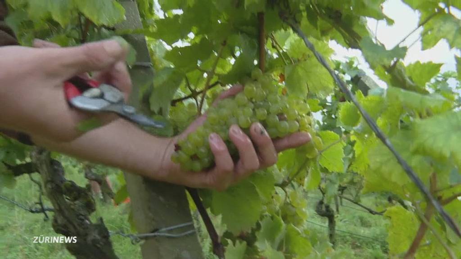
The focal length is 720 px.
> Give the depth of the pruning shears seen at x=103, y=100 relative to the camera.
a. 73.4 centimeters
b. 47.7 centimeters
a
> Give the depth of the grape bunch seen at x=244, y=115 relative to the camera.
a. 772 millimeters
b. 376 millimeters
a
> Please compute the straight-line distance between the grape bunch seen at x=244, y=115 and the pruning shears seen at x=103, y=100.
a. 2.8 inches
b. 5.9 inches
b
